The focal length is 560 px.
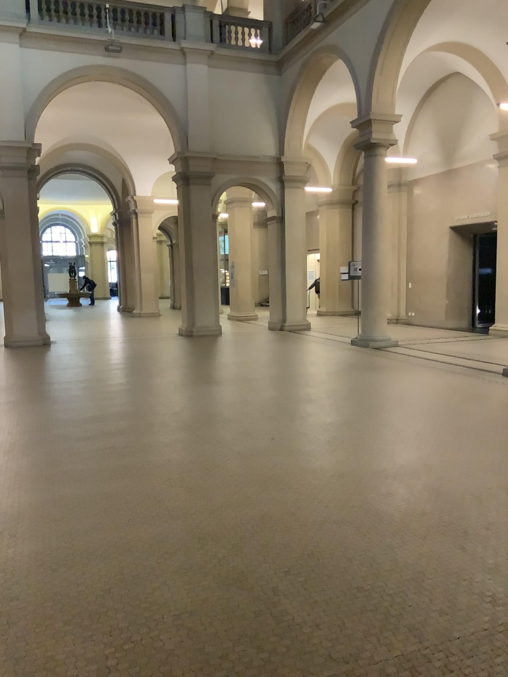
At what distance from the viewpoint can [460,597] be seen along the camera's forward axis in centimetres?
268

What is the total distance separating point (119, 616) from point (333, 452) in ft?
8.56

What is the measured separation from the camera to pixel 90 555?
3154 mm

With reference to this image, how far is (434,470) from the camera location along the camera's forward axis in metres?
4.33

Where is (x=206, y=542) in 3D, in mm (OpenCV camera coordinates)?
(-272, 1236, 3285)

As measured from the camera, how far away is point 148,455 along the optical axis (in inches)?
189

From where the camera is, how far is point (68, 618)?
2578 millimetres

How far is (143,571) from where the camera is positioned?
297cm

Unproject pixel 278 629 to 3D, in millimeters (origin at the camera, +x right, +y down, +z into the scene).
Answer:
(110, 1314, 2471)

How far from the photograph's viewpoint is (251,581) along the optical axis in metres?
2.85

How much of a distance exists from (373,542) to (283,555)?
542 mm

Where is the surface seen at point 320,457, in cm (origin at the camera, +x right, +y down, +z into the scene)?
(56, 106, 471)

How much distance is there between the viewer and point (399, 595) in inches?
106

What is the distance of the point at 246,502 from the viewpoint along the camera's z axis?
3.85 meters
